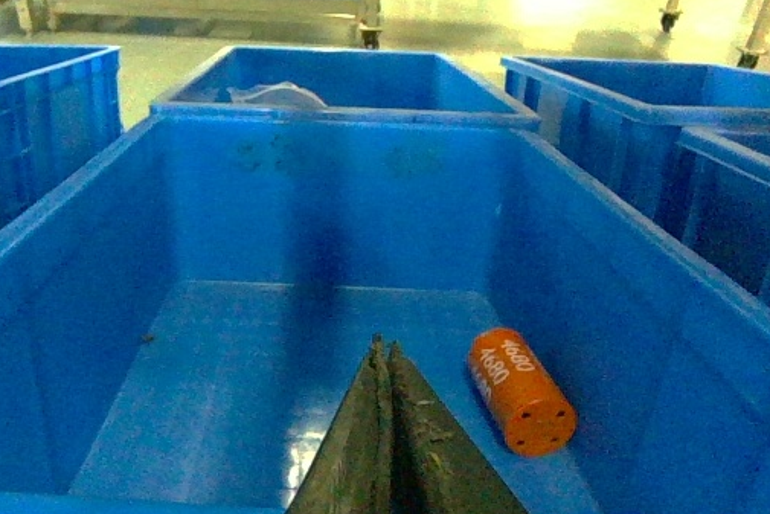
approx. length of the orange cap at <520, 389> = 86 millimetres
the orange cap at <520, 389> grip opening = 43 millimetres
